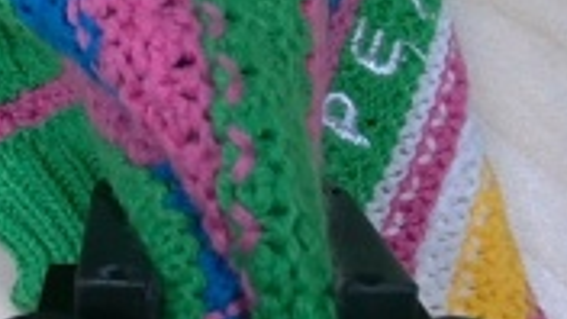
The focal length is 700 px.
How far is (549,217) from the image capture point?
14.2 cm

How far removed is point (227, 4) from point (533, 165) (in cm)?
8.4

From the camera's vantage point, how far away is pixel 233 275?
0.077 meters

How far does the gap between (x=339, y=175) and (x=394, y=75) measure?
0.019 meters

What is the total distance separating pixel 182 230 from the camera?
78mm

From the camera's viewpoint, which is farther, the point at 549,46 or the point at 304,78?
the point at 549,46

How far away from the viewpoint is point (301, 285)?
2.94 inches

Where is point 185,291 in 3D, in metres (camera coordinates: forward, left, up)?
(0.076, 0.011, -0.014)

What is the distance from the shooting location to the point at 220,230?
0.251 feet

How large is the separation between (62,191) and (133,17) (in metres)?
0.038

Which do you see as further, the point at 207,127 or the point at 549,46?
the point at 549,46

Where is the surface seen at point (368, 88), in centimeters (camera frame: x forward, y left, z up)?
(11.7, -1.3, 1.1)

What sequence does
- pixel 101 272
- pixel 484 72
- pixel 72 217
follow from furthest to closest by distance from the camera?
pixel 484 72
pixel 72 217
pixel 101 272

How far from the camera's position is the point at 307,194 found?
0.079m

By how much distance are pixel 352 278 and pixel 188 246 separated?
1.8 cm

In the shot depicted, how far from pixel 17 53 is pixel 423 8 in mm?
66

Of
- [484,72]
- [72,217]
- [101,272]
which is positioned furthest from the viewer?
[484,72]

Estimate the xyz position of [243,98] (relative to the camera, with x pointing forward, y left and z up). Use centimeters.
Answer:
(7.8, 0.5, 0.7)

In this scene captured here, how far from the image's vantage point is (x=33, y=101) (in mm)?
104

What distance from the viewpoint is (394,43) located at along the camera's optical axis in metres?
0.120

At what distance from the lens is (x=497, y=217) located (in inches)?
4.57
